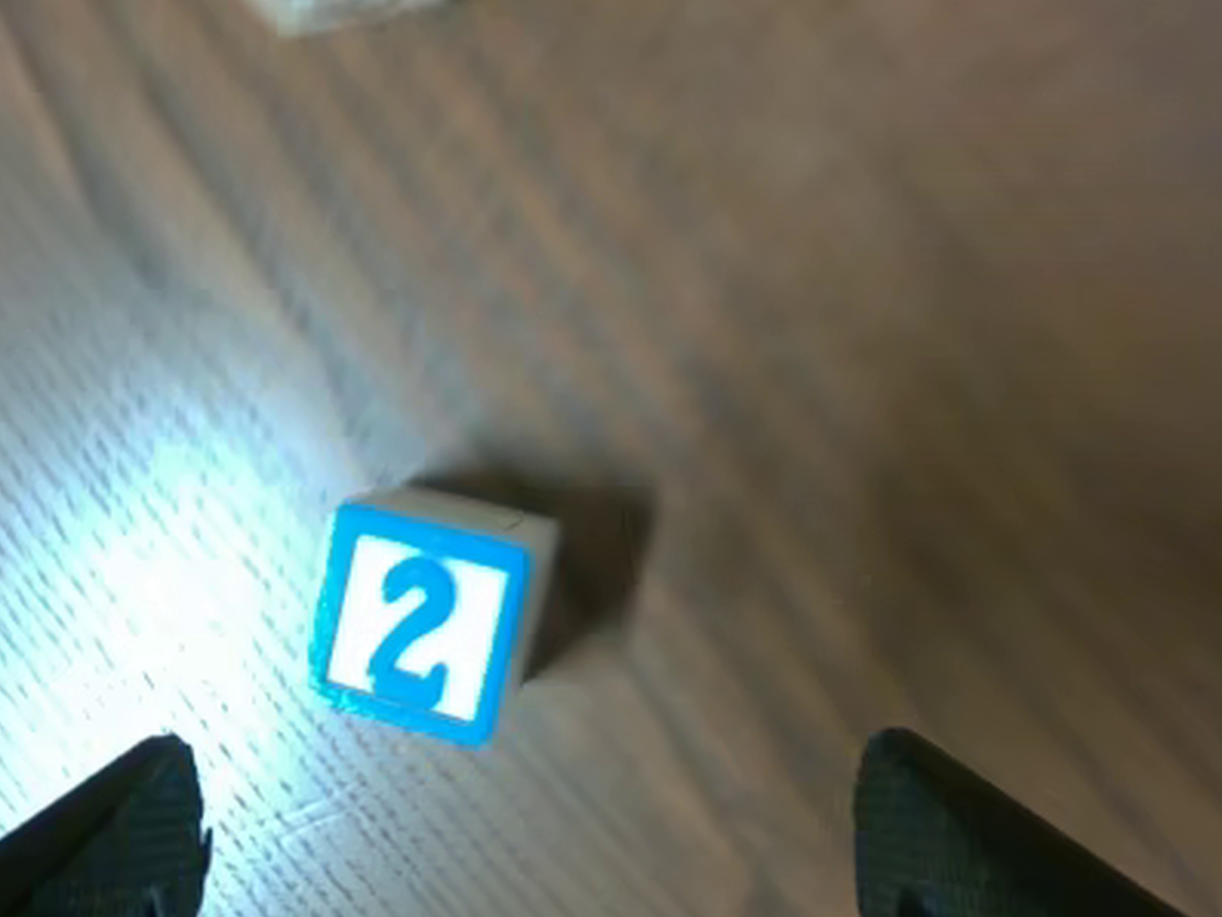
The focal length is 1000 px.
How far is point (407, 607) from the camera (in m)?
0.143
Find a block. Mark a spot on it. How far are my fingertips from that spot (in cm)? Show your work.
Where the fingertips would meet: pixel (512, 811), depth ≈ 9.5 cm
Block: pixel (438, 558), depth ≈ 14.2 cm
Ahead = object depth - fingertip depth = 14.2 - 9.5 = 4.7 cm
Right of the fingertips ≈ -1.1 cm
Down from the fingertips ≈ -1.9 cm
Total distance = √(ahead² + right² + down²) = √(4.7² + (-1.1)² + (-1.9)²) = 5.2 cm
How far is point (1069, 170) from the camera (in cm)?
15.4
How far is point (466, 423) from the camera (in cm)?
17.1
